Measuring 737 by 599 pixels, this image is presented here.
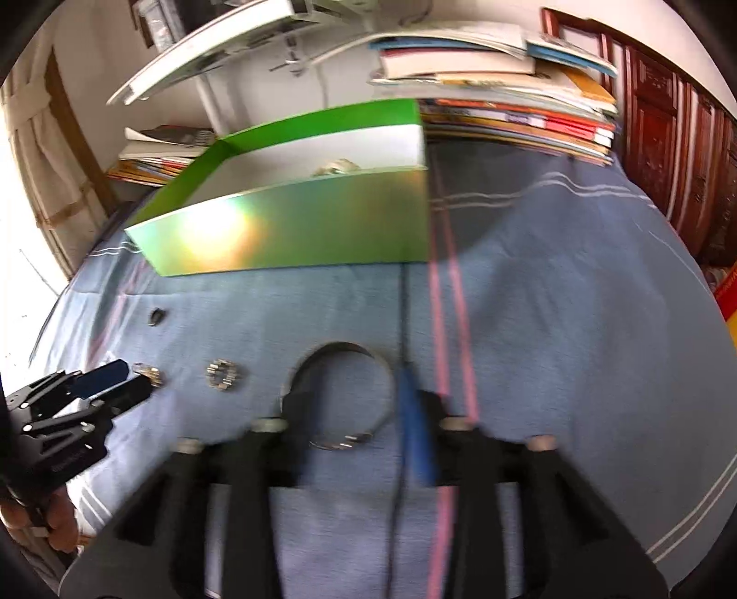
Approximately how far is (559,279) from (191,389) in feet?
0.865

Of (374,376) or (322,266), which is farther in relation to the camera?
(322,266)

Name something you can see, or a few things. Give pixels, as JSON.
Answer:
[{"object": "bangle", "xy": [344, 396]}, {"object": "crystal ring", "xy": [224, 374]}]

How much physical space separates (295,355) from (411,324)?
2.83 inches

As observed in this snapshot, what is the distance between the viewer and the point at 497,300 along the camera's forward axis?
160 millimetres

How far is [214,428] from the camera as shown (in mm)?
143

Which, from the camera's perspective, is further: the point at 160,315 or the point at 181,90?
the point at 181,90

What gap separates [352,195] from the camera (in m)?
0.157

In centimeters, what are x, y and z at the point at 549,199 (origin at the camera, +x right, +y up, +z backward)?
(16.0, 8.7, -19.7)

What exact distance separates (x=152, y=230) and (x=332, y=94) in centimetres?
45.6

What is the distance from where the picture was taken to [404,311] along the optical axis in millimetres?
172

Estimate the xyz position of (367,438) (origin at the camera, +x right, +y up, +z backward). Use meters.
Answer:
(0.001, -0.069, -0.128)

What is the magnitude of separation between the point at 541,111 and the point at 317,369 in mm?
353

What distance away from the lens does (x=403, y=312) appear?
0.172 meters

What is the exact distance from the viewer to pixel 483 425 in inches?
4.74

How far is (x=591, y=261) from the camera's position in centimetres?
16.2

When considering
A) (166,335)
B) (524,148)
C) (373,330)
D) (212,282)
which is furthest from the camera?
(524,148)

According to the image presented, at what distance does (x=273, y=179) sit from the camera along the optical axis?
32.4 centimetres
